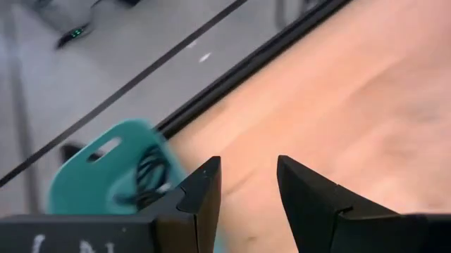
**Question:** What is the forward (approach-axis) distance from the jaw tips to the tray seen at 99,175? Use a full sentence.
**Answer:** Only counting the approach direction, the tray seen at 99,175 is forward of the fingertip plane by 159 millimeters.

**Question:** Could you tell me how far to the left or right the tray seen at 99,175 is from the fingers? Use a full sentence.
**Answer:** The lateral move that lines the hand up with the tray seen at 99,175 is 177 millimeters to the left.

